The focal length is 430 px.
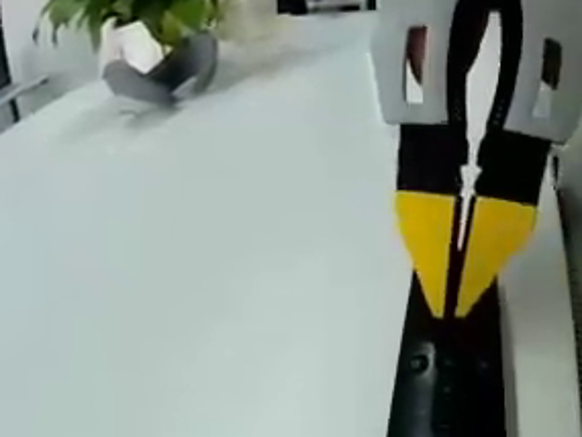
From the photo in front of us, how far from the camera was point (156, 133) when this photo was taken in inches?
19.01

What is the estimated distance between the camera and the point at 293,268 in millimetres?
225

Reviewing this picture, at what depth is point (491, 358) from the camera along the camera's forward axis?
140 millimetres

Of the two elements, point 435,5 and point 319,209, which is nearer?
point 435,5

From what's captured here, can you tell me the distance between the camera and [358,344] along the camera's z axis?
0.17 meters

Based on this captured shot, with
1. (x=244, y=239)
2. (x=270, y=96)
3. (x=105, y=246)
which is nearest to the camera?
(x=244, y=239)

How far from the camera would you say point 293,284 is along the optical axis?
0.21 meters

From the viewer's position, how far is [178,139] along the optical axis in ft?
1.45

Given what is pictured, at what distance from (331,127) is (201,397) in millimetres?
280

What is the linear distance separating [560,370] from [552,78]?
0.11m

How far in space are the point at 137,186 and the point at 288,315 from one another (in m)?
0.23

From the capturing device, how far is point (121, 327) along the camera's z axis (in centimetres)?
21.4

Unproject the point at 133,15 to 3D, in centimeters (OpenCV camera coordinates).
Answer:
(-25.8, -29.3, 56.7)

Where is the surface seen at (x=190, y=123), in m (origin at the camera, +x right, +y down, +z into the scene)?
(-0.121, -0.107, 0.484)

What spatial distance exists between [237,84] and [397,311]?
1.657ft

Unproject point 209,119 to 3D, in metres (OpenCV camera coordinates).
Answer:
(-0.098, -0.111, 0.482)

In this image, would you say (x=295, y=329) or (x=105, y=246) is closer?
(x=295, y=329)

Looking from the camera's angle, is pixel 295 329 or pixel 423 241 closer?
pixel 423 241

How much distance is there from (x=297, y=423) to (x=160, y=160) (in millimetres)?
316

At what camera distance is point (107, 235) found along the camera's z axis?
0.30m

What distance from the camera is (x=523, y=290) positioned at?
174mm

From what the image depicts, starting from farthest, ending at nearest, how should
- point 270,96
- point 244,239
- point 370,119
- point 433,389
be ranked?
point 270,96 → point 370,119 → point 244,239 → point 433,389

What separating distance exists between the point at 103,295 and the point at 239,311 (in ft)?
0.32
